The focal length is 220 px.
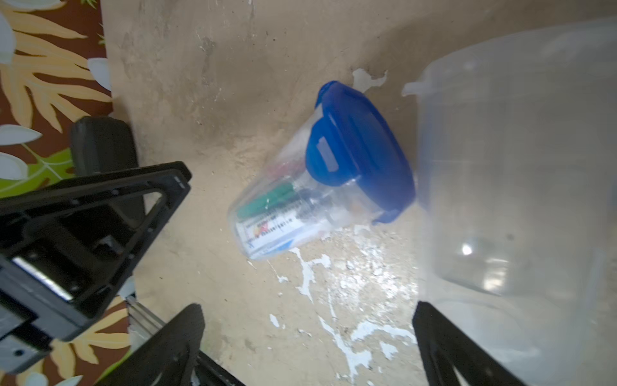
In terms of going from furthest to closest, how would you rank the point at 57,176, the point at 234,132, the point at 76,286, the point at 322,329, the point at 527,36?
the point at 57,176 > the point at 234,132 > the point at 322,329 > the point at 527,36 > the point at 76,286

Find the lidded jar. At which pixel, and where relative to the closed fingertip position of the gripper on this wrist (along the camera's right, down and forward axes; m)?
[284, 206], offset (-0.017, -0.041, 0.058)

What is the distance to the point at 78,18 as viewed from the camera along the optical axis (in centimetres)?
46.5

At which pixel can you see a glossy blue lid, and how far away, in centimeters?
(360, 156), 11.7 centimeters

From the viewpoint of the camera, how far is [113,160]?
0.402m

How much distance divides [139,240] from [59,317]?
0.042 meters

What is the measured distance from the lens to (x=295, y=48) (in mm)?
216

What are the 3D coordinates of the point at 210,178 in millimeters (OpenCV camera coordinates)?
(-142, -18, 317)

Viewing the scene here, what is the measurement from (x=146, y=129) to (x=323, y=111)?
0.425m

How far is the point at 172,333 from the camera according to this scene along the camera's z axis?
2.94 inches

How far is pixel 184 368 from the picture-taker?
3.24 inches

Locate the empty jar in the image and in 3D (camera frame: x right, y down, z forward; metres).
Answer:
[517,167], at (0.136, -0.015, 0.140)

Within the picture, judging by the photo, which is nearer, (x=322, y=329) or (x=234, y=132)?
(x=322, y=329)

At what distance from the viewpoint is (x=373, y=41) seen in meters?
0.177

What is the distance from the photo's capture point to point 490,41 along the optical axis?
140 millimetres

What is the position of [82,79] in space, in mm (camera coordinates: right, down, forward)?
(-496, -231, 475)

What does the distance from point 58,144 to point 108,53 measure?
20.7cm

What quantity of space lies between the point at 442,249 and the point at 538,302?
0.196 ft

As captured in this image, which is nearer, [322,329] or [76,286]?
[76,286]

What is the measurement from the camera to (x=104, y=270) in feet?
0.379
